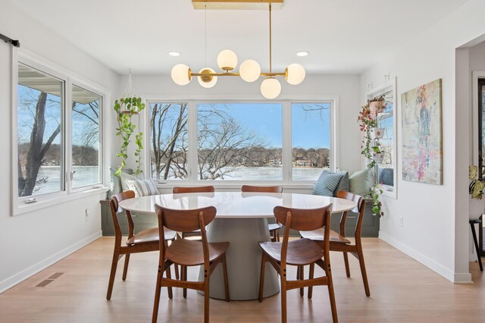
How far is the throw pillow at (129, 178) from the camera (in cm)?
437.9
